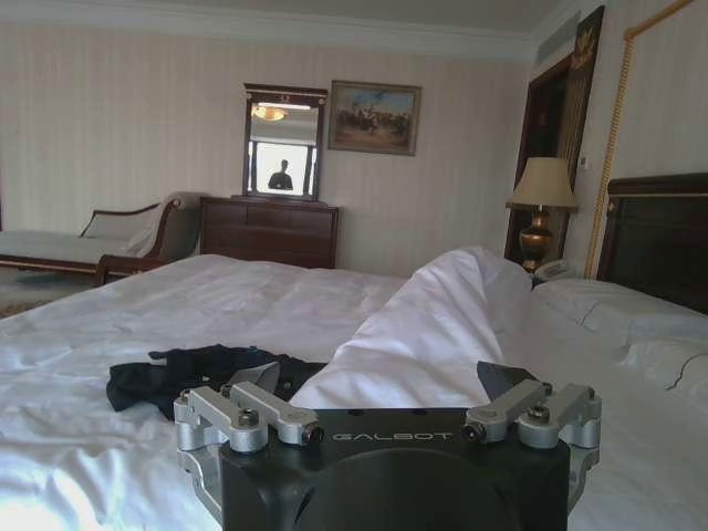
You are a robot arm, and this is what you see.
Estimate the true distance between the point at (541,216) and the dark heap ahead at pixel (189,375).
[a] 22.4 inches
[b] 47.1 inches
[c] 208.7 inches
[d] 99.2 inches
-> [d]
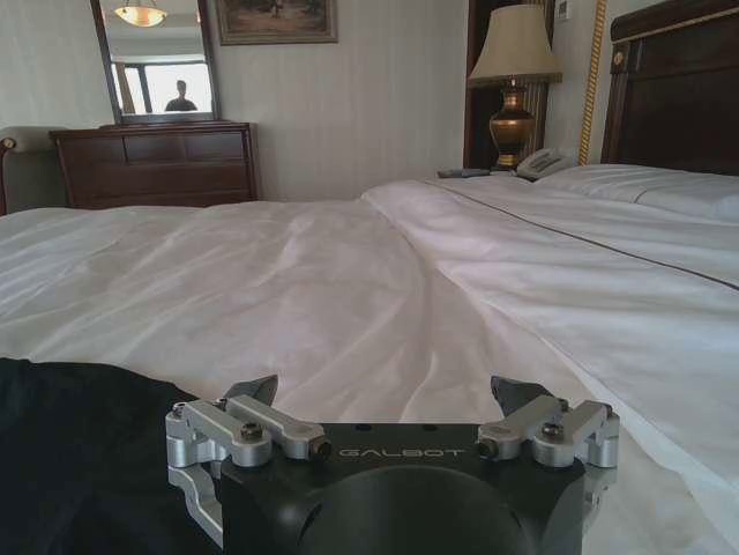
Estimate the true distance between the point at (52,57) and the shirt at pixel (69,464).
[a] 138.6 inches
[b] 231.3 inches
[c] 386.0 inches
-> [a]
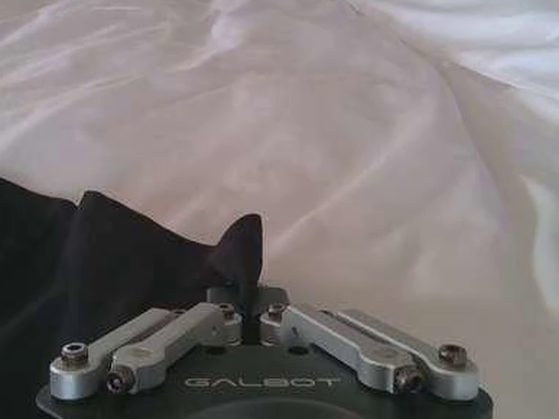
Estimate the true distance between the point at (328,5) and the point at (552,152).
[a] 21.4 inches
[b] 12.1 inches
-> [a]
